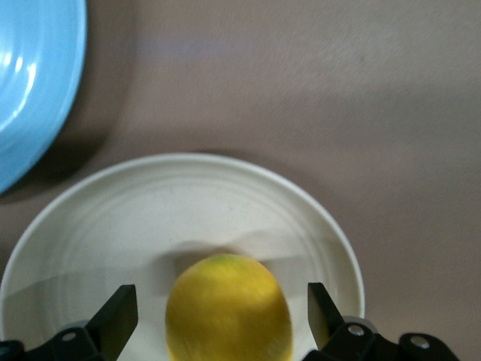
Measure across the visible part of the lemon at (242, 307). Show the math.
Actual size ≈ 5.8 cm
Endpoints: (167, 307), (287, 307)
Size in the image = 287 - 167 = 120 px
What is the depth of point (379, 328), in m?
0.201
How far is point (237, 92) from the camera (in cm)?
15.5
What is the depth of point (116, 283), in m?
0.168
